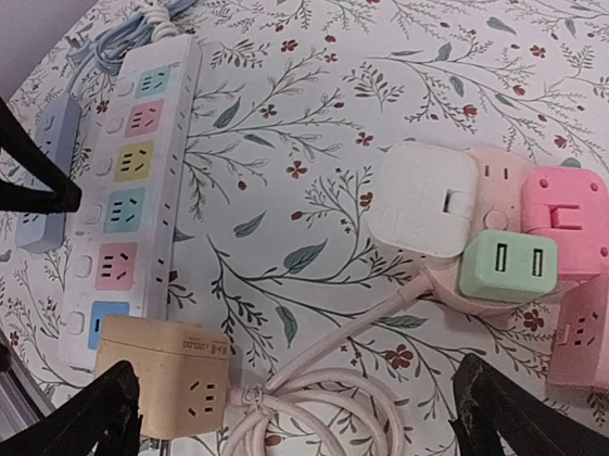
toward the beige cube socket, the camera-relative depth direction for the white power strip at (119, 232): closer
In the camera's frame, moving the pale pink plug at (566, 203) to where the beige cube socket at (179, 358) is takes 20.5 centimeters to the left, 7.0 centimeters down and 1.5 centimeters back.
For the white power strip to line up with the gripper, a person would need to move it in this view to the right.
